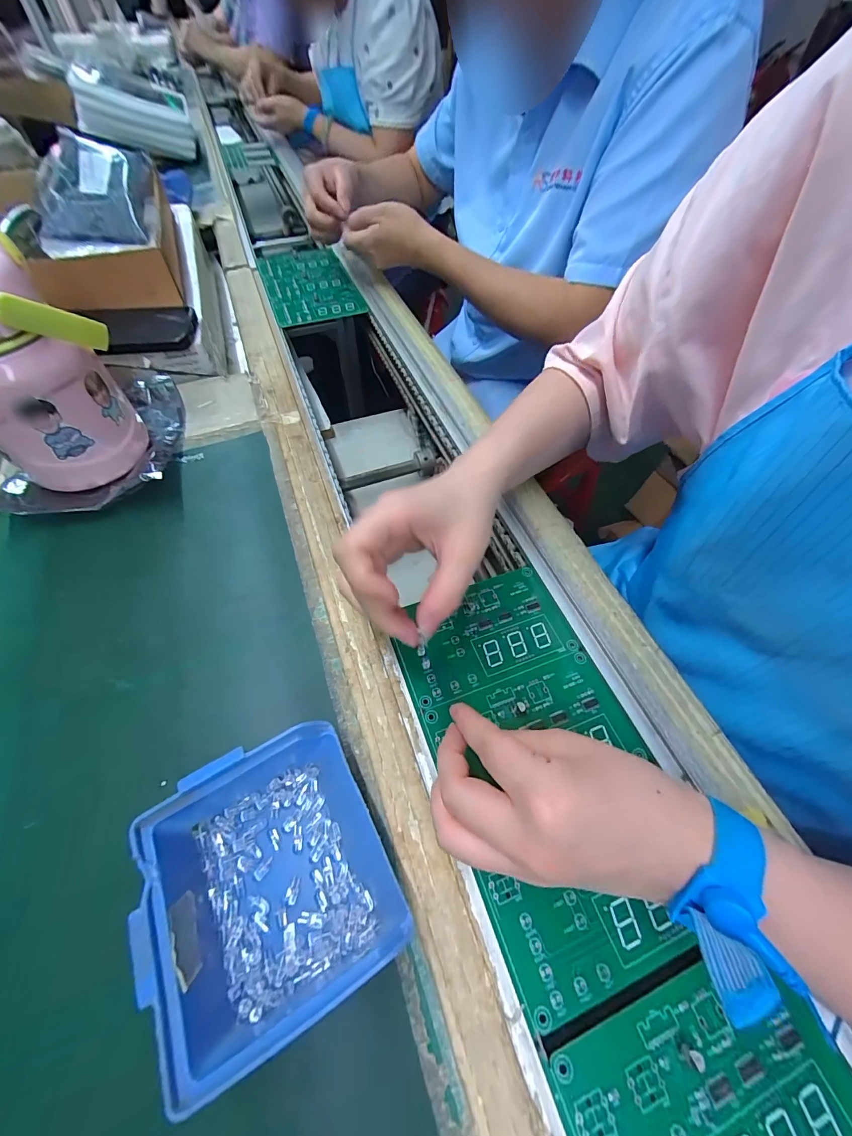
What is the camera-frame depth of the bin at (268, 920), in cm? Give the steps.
Edge pixels: (185, 776), (296, 1039)
Actual size across the line of sight ≈ 13.4 cm
Size in pixels = √((296 - 185)² + (1039 - 776)²) = 285 px
Focal length ≈ 400 px
Depth = focal length · actual size / size in pixels = 400 · 13.4 / 285 = 18.8 cm
